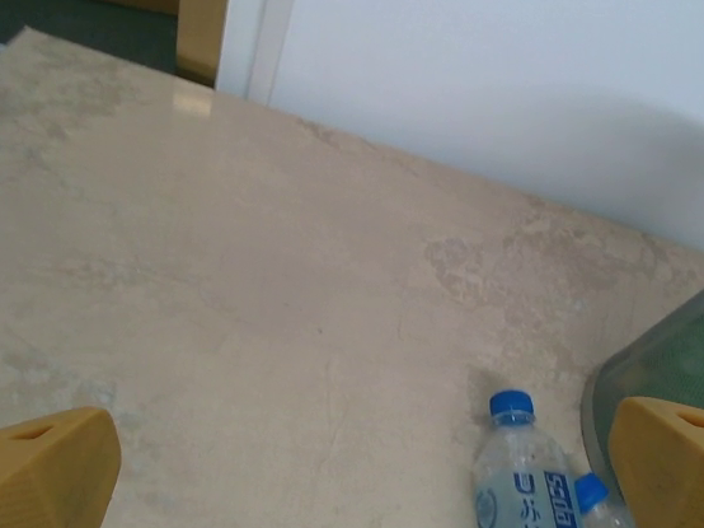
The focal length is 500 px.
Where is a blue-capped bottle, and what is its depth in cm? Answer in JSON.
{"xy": [526, 507], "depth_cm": 31.0}
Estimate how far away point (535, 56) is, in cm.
51.2
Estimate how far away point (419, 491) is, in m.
0.349
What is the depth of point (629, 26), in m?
0.479
